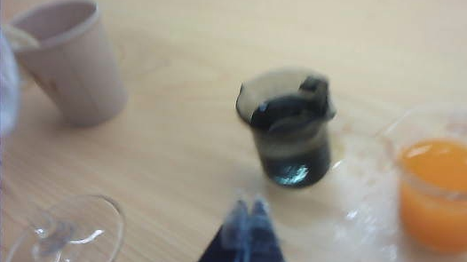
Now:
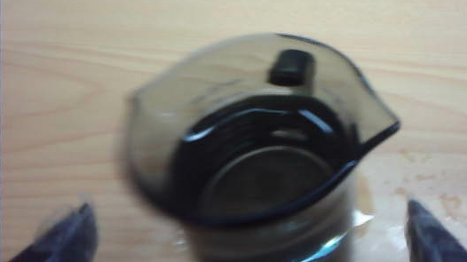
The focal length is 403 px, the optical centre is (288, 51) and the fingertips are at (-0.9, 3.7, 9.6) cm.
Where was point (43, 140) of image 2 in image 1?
[194, 98]
